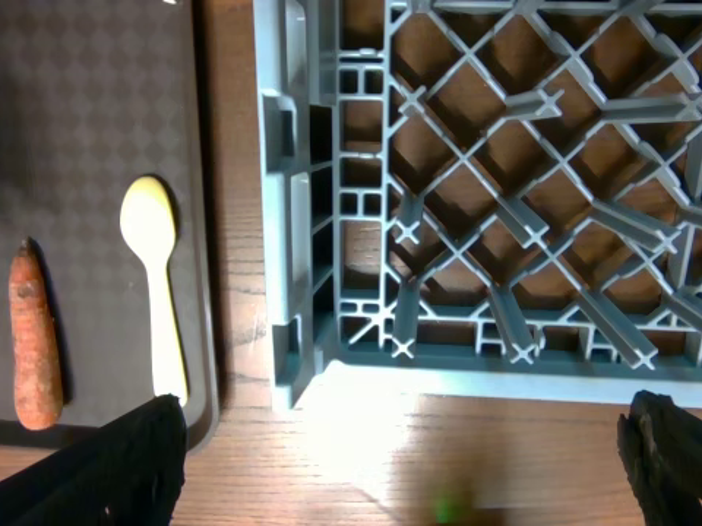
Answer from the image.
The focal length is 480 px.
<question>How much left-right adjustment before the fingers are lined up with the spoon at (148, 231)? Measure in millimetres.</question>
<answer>156 mm to the left, approximately.</answer>
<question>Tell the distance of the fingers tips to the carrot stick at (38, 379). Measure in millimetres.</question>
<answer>It measures 322 mm.</answer>
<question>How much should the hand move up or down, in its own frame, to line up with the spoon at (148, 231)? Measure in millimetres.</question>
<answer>It's 34 mm down.</answer>
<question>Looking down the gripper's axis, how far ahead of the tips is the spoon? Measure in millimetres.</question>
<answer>About 203 mm.</answer>
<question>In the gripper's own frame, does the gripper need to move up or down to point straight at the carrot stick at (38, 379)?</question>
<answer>Go down.</answer>
